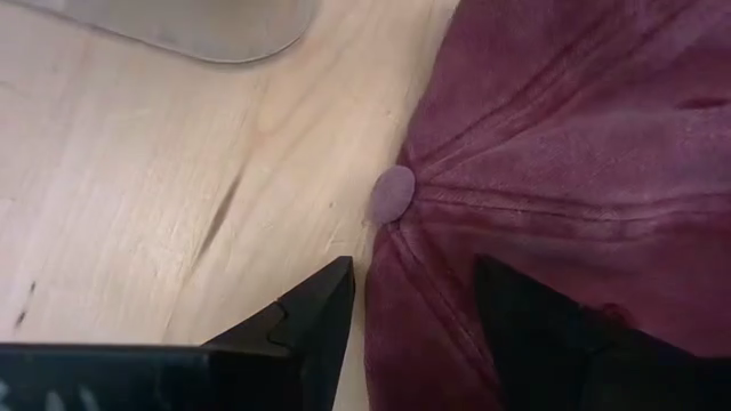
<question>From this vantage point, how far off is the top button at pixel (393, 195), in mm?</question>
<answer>110 millimeters.</answer>
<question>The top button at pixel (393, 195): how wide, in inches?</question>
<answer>0.4 inches.</answer>
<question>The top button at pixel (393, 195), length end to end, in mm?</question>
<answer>20 millimeters.</answer>
